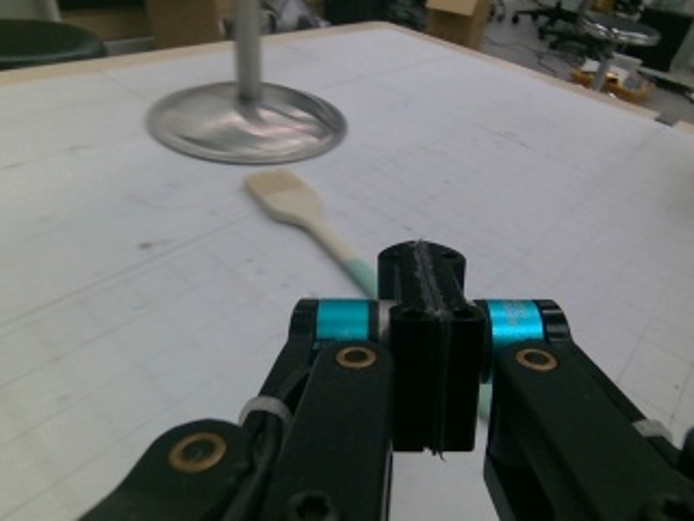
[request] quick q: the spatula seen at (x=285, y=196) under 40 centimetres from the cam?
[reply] Yes.
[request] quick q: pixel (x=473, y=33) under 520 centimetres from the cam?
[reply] Yes.
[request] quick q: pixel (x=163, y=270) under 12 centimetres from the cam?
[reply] No.
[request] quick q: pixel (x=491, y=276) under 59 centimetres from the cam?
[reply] Yes.
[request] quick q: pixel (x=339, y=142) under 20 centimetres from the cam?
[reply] No.
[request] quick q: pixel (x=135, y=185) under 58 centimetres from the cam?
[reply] Yes.
